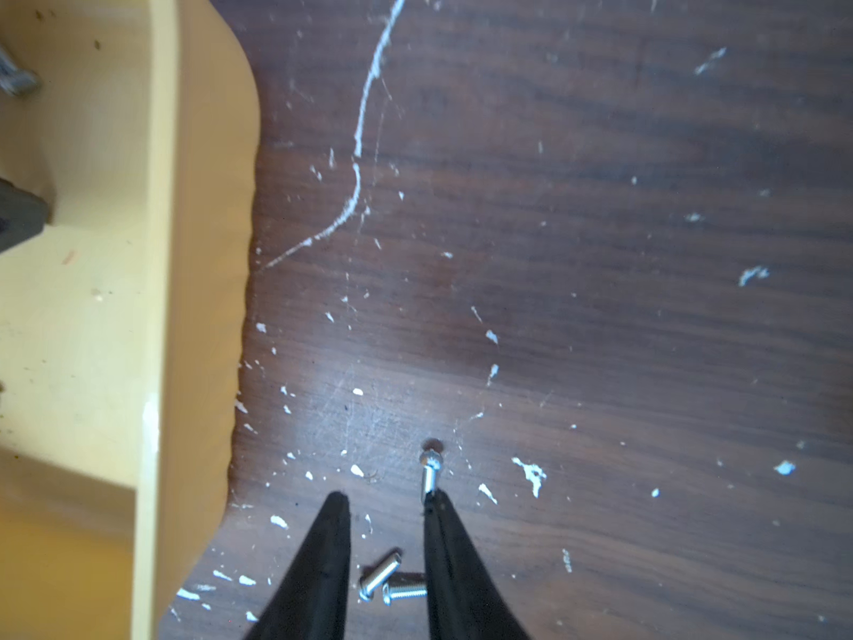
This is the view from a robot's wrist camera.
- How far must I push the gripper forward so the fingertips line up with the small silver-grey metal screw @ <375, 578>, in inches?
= 1.4
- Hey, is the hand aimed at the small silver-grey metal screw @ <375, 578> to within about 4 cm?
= no
